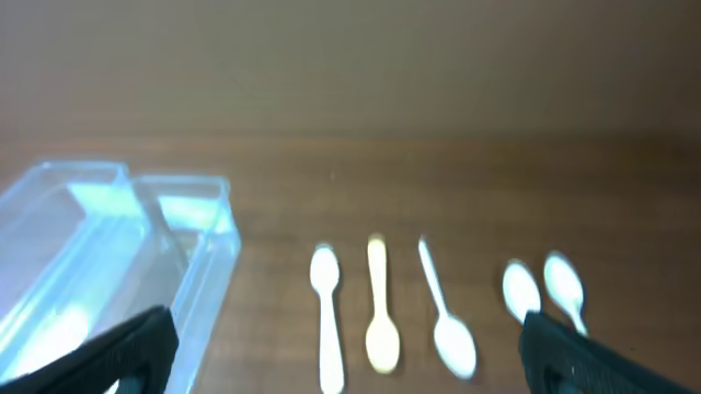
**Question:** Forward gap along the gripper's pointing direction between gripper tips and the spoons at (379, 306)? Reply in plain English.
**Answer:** The gripper's remaining advance to be level with the spoons at (379, 306) is 23.5 centimeters.

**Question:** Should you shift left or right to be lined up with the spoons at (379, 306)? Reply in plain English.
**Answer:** In this image, the spoons at (379, 306) sits on the gripper's right.

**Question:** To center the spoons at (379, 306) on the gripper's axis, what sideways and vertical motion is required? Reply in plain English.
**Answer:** To line the gripper up with the spoons at (379, 306) in its own frame, it should move 3.4 centimeters right and 20.4 centimeters down.

